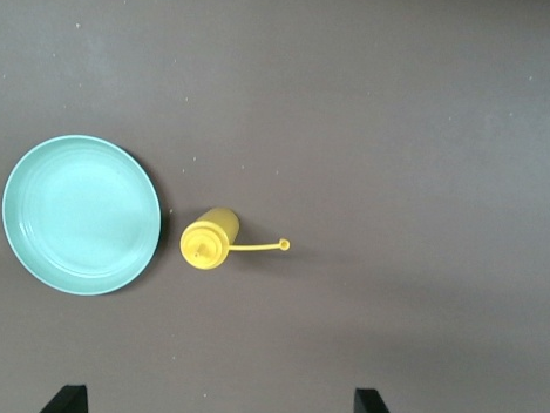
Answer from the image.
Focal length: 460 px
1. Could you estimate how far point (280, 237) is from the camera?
57.3 centimeters
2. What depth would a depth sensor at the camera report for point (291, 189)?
56.7 centimeters
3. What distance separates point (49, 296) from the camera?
58.2 centimeters
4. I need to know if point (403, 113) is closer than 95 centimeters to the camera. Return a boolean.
true
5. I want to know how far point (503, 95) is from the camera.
55.6 centimeters
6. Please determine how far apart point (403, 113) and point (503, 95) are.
11.9 centimeters
